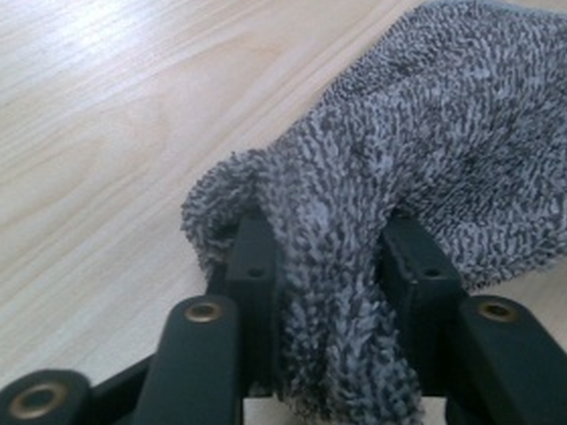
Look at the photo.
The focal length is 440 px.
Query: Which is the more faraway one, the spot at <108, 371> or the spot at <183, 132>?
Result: the spot at <183, 132>
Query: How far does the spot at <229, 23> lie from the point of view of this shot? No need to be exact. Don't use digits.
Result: one hundred ninety-eight millimetres
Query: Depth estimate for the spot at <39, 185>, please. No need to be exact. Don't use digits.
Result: one hundred fifty-four millimetres
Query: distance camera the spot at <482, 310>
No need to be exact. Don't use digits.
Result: sixty-nine millimetres
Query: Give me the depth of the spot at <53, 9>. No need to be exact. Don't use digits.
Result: one hundred ninety-eight millimetres
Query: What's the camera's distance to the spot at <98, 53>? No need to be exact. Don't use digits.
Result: one hundred eighty-six millimetres
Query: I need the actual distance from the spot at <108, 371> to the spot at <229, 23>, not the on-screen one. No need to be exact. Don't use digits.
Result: one hundred fifty-two millimetres
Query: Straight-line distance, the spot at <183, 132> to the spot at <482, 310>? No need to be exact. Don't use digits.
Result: one hundred twenty-nine millimetres
